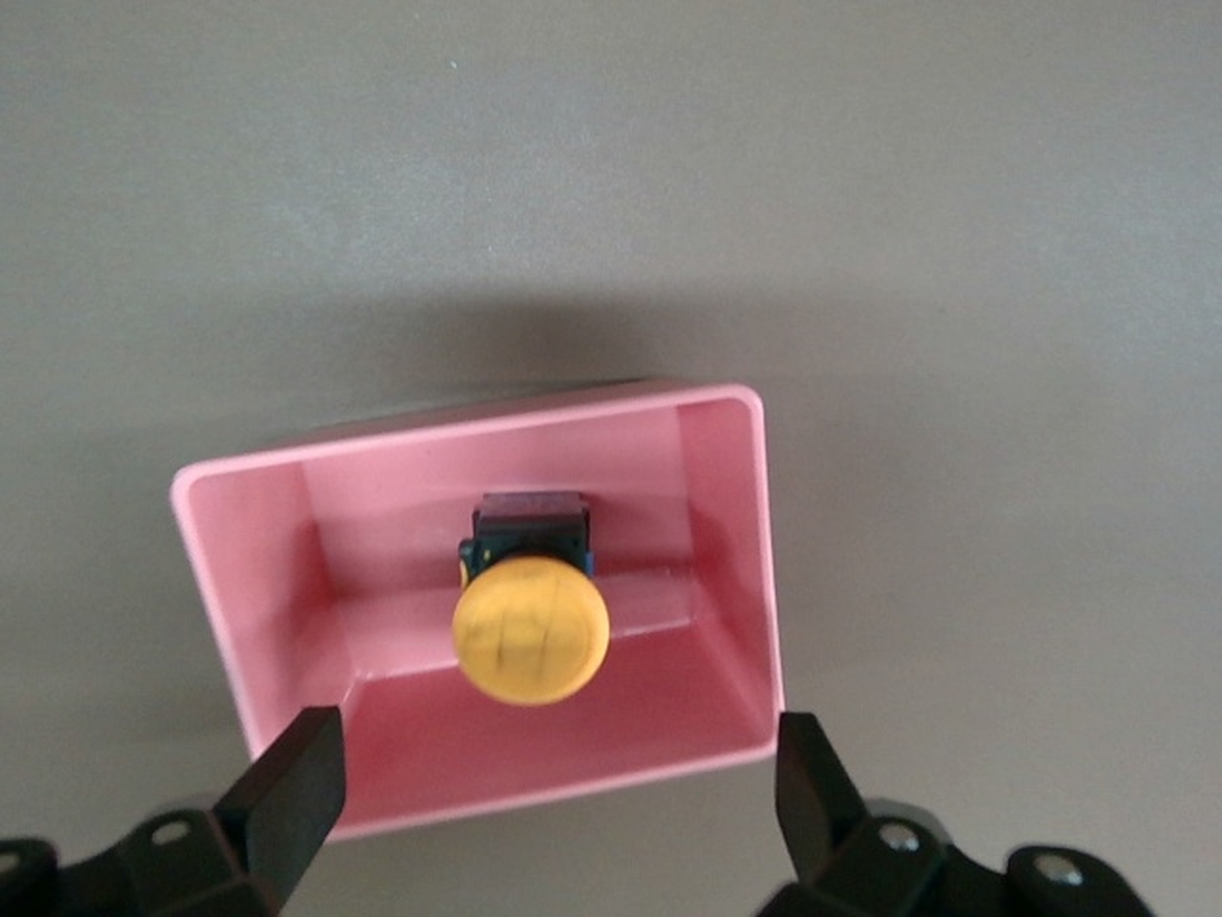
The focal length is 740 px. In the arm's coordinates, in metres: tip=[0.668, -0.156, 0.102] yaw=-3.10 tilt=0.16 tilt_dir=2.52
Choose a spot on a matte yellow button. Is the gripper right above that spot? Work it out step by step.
Matte yellow button: at (531, 625)
Where the gripper would land: (561, 684)
Gap right in the picture ≈ -0.007 m
Gap up in the picture ≈ 0.016 m
Picture right, in the arm's axes = (cos(yaw), sin(yaw)) = (cos(-3.10), sin(-3.10)) = (-0.999, -0.042)
Picture up, in the arm's axes = (-sin(yaw), cos(yaw)) = (0.042, -0.999)
Move = gap right · picture right + gap up · picture up = -0.007 · (-0.999, -0.042) + 0.016 · (0.042, -0.999) = (0.008, -0.016) m
Target = tip + move = (0.668, -0.156) + (0.008, -0.016) = (0.676, -0.172) m
Distance to move = √(0.008² + (-0.016)²) = 0.018 m
Lined up (within 0.02 m)? 0.018 < 0.02, so yes
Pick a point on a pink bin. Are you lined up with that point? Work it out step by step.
Pink bin: at (319, 543)
Where the gripper would land: (561, 684)
Gap right in the picture ≈ -0.076 m
Gap up in the picture ≈ 0.014 m
Picture right, in the arm's axes = (cos(yaw), sin(yaw)) = (cos(-3.10), sin(-3.10)) = (-0.999, -0.042)
Picture up, in the arm's axes = (-sin(yaw), cos(yaw)) = (0.042, -0.999)
Move = gap right · picture right + gap up · picture up = -0.076 · (-0.999, -0.042) + 0.014 · (0.042, -0.999) = (0.077, -0.011) m
Target = tip + move = (0.668, -0.156) + (0.077, -0.011) = (0.745, -0.167) m
Distance to move = √(0.077² + (-0.011)²) = 0.078 m
Lined up (within 0.02 m)? 0.078 ≥ 0.02, so no
